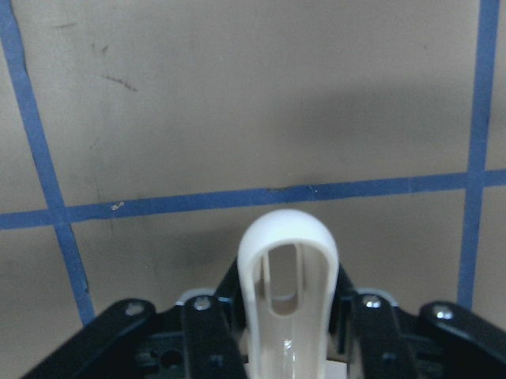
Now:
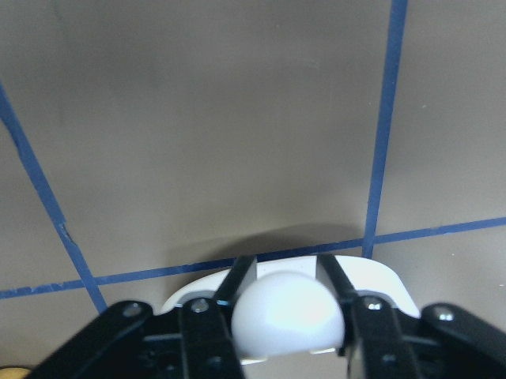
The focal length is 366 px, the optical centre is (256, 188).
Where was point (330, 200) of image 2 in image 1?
out of view
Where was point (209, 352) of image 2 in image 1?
on the gripper
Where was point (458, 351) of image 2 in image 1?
on the gripper
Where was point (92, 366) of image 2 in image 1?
on the gripper
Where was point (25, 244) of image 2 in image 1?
out of view
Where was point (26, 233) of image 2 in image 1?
out of view
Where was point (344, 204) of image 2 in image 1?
out of view
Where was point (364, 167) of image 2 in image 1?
out of view
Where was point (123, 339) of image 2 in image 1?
on the gripper
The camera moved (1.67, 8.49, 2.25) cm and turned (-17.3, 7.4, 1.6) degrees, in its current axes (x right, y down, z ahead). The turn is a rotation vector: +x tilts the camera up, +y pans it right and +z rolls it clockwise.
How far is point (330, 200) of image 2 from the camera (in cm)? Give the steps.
Match in image 1: out of view, so can't triangulate
Depth ~ 28.6 cm
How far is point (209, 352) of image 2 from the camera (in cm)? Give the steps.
Match in image 1: it moves with the camera, so can't triangulate
Depth ~ 8.5 cm
